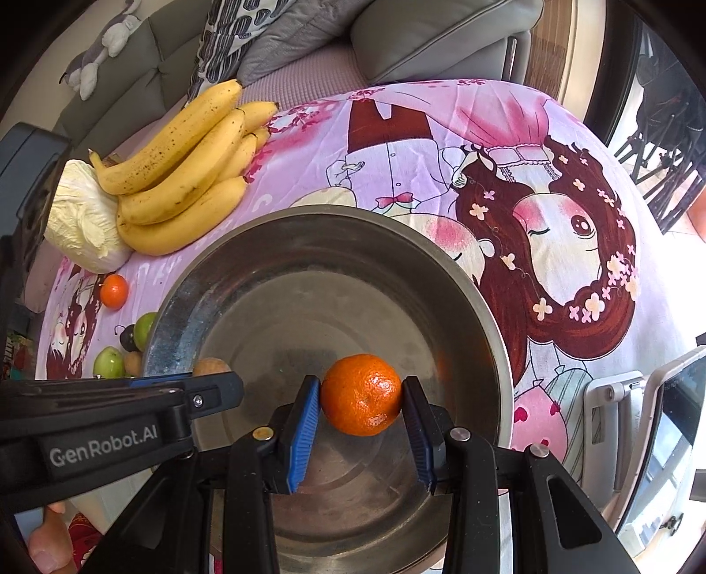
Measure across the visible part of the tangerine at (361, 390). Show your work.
True size ≈ 3.7 cm
Edges: (361, 354), (361, 436)
Size in the image = 436 - 354 = 82 px
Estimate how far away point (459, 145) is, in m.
0.20
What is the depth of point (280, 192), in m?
0.22
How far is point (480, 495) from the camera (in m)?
0.05
